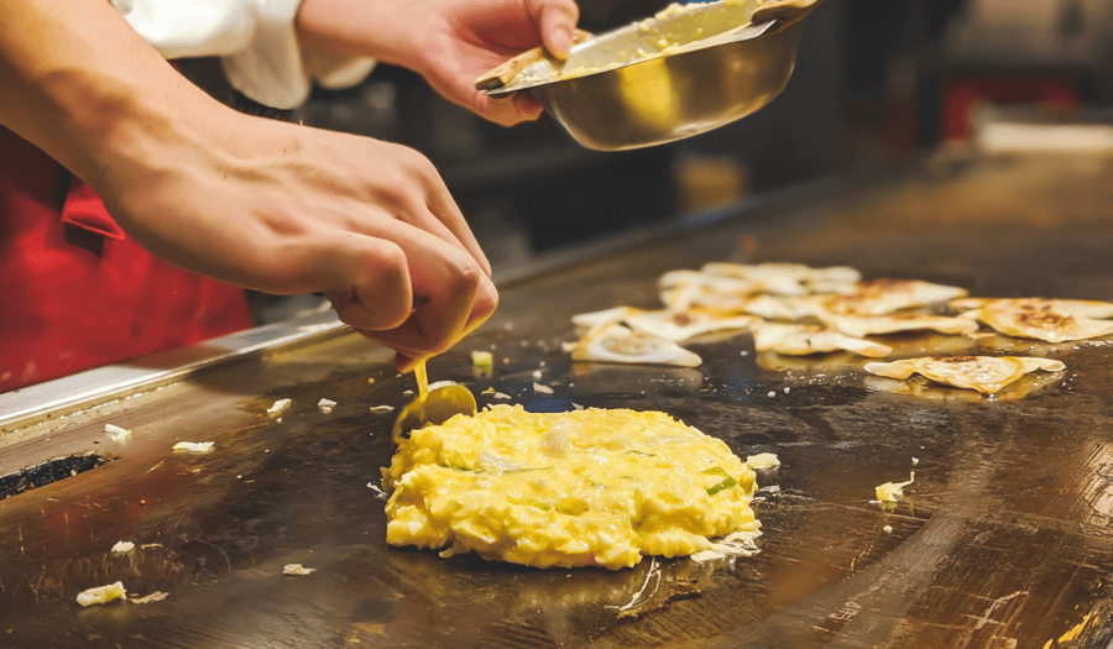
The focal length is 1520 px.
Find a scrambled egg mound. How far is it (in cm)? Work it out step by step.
Location: (565, 486)
Opposite edges: (383, 486), (751, 490)
Span in the image = √((751 − 383)² + (490 − 486)²) = 368 px
True span ≈ 13.5 cm
Distance from the camera = focal length × true span ÷ span in the image = 1520 × 13.5 ÷ 368 = 55.8 cm
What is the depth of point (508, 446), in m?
0.59
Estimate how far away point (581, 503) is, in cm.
54.9
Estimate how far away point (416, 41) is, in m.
0.79
